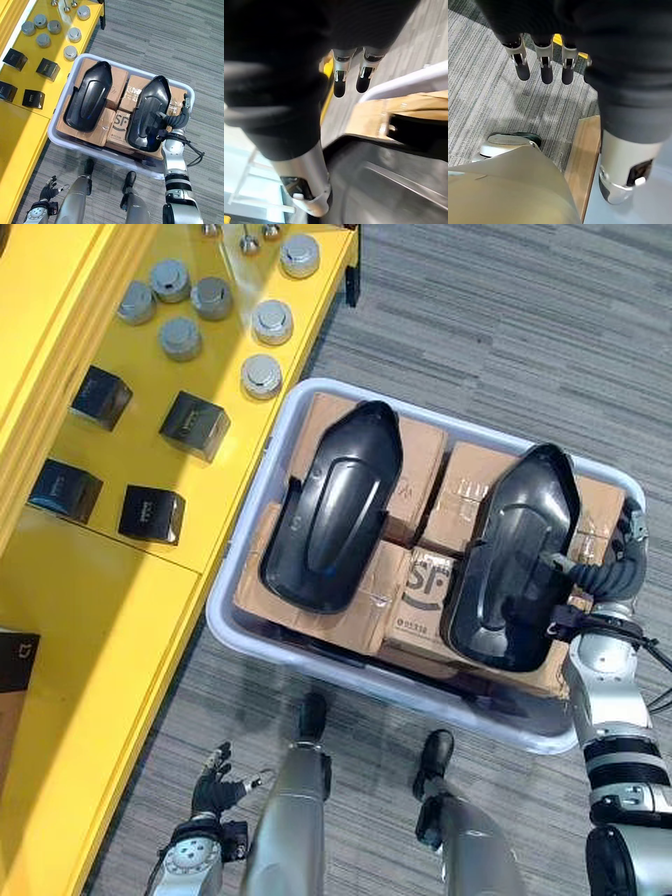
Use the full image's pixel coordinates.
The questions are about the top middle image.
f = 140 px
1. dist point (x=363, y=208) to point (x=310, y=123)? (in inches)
about 3.2 in
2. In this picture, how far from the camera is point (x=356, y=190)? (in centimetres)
about 11.5 cm
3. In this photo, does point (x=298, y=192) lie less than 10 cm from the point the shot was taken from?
yes
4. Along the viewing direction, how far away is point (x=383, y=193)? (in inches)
about 3.9 in
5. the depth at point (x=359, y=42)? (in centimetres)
about 7.1 cm
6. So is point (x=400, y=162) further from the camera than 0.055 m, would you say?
yes
